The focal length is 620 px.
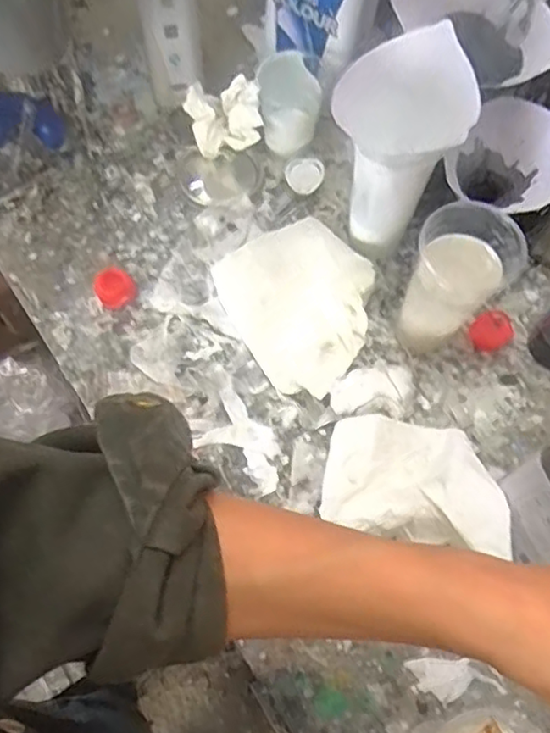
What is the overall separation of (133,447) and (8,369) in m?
0.54

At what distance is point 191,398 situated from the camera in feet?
2.07

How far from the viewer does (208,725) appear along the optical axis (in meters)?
1.22

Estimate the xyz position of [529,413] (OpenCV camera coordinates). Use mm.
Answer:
(253, 54, 645)

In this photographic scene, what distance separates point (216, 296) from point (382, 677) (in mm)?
409

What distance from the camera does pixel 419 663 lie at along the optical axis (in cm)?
52.1

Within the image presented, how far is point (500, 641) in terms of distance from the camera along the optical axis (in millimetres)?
220

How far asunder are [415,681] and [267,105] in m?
0.61

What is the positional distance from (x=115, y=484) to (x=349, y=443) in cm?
35.8

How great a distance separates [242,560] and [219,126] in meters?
0.63

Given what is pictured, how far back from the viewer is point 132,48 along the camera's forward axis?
86.4cm

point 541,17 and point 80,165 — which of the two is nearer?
point 541,17

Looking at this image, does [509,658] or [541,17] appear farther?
[541,17]

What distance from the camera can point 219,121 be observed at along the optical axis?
770mm

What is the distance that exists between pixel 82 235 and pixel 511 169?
45.0 centimetres

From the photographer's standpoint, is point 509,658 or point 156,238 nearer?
point 509,658

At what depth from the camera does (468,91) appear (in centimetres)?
56.7

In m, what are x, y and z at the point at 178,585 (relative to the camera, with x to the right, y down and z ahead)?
(-0.036, 0.082, 0.218)

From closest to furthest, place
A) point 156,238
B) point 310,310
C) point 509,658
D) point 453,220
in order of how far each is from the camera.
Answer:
point 509,658
point 453,220
point 310,310
point 156,238

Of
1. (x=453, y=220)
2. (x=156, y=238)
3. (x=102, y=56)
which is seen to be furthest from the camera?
(x=102, y=56)

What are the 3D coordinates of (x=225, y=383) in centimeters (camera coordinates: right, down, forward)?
(-5.2, 2.2, 63.9)

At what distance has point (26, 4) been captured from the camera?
57.1 centimetres

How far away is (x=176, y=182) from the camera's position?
0.75 metres
